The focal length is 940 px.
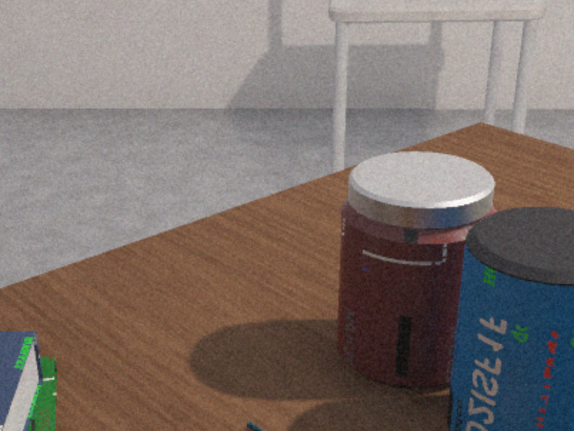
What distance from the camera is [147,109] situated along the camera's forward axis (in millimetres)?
2896

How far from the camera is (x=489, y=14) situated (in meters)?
1.99

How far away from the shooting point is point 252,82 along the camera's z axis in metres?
2.85

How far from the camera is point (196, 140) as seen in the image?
2636 mm

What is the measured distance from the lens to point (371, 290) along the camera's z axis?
49.2 cm

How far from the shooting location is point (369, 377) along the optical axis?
515mm

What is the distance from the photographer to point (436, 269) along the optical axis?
47.7cm

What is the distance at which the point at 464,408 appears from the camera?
0.45 meters
